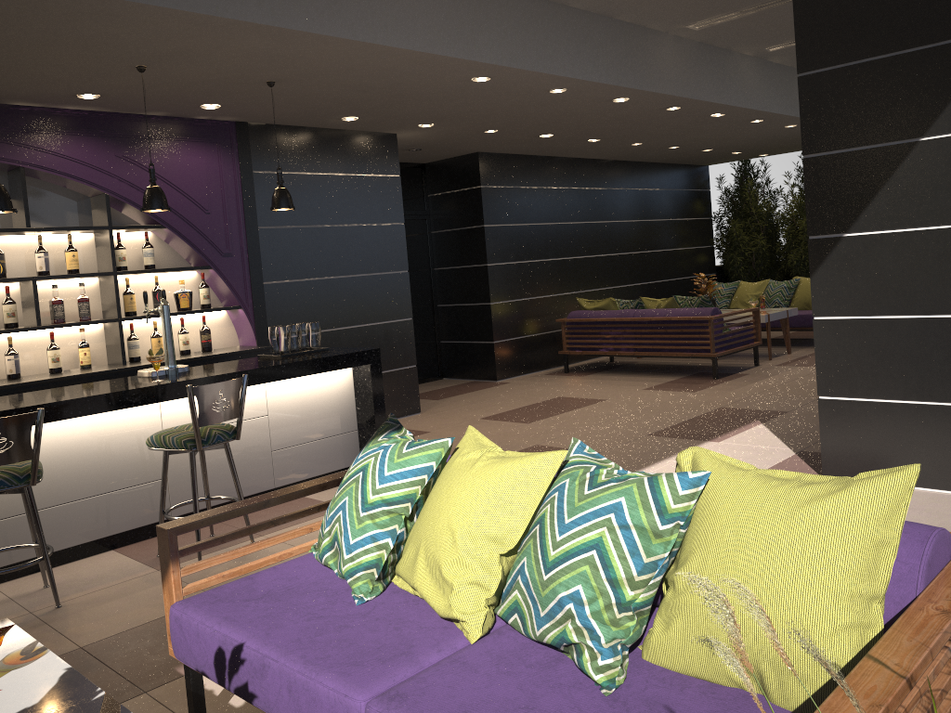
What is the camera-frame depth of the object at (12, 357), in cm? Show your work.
Edge pixels: (9, 336), (13, 379)
Real size across the line of sight ≈ 30.0 cm
Size in pixels = √((13 - 9)² + (379 - 336)²) = 43 px
Focal length ≈ 820 px
Depth = focal length × real size / size in pixels = 820 × 30.0 / 43 = 572.1 cm
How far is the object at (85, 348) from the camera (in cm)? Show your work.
Edge pixels: (81, 327), (86, 368)
Real size across the line of sight ≈ 30.4 cm
Size in pixels = √((86 - 81)² + (368 - 327)²) = 41 px
Depth = focal length × real size / size in pixels = 820 × 30.4 / 41 = 608.0 cm
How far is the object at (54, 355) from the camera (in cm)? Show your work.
Edge pixels: (51, 332), (55, 373)
Real size across the line of sight ≈ 29.8 cm
Size in pixels = √((55 - 51)² + (373 - 332)²) = 41 px
Depth = focal length × real size / size in pixels = 820 × 29.8 / 41 = 596.0 cm
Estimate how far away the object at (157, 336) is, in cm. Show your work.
Edge pixels: (154, 320), (158, 356)
Real size across the line of sight ≈ 27.7 cm
Size in pixels = √((158 - 154)² + (356 - 320)²) = 36 px
Depth = focal length × real size / size in pixels = 820 × 27.7 / 36 = 630.9 cm
